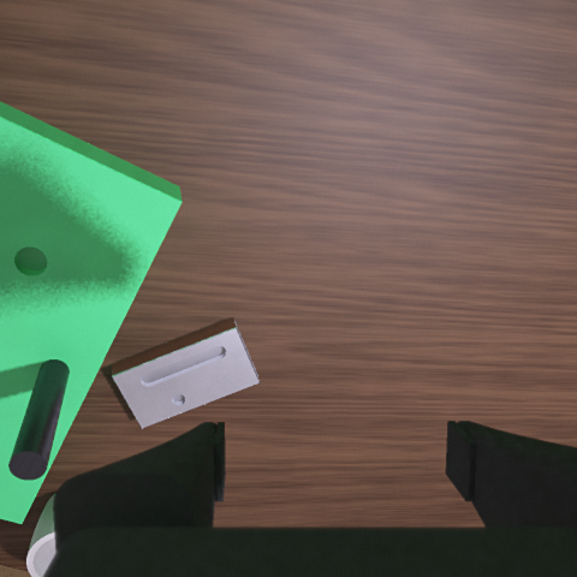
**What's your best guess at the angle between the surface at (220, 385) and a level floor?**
0 deg

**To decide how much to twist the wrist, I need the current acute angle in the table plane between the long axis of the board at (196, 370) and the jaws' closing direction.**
19 deg

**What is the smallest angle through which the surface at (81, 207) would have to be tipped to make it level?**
0 deg

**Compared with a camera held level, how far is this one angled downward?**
62 deg

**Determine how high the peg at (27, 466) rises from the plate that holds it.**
0.07 metres

